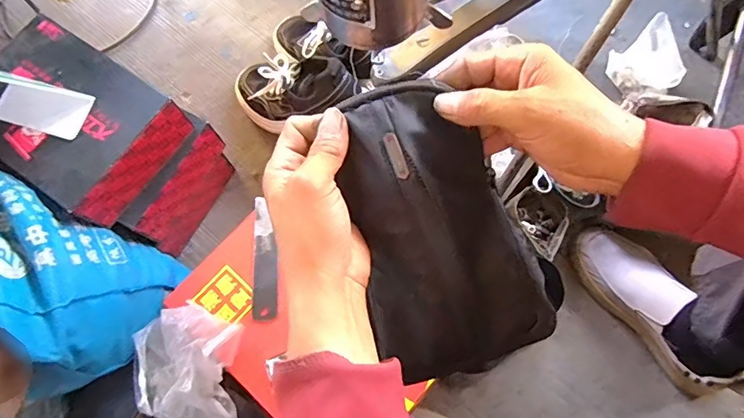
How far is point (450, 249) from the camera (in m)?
0.339
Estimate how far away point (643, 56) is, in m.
0.788
